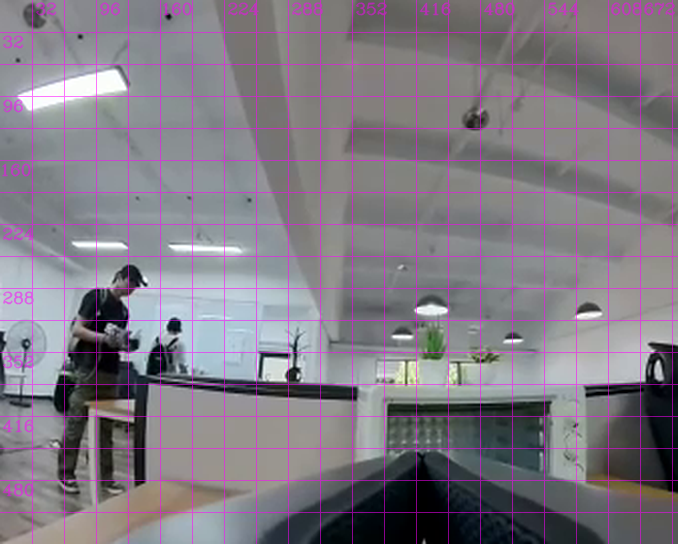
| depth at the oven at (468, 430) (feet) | 2.0 |
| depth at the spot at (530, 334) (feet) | 19.4 |
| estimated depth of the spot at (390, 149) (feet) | 10.9 |
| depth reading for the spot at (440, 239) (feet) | 15.4 |
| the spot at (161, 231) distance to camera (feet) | 17.6 |
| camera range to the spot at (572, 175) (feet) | 10.2 |
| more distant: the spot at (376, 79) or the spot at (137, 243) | spot at (137, 243) |
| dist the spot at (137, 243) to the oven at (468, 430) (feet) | 20.8 |
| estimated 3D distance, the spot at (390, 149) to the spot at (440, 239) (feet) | 6.3 |
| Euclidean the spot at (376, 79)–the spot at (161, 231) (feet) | 14.9 |
